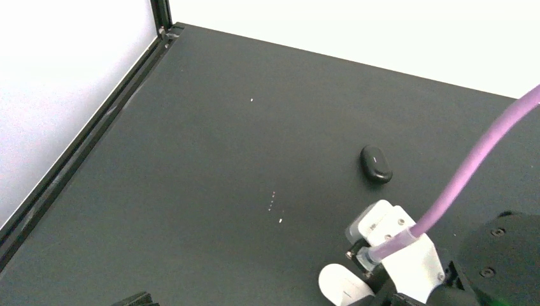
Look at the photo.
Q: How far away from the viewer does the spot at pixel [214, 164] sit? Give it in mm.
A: ~399 millimetres
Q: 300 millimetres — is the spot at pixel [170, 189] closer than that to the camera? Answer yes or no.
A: no
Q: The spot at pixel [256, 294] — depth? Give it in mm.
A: ~304 millimetres
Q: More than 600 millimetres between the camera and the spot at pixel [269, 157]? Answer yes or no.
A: no
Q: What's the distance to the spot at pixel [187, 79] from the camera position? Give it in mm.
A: ~499 millimetres
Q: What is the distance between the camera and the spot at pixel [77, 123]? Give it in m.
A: ~0.432 metres
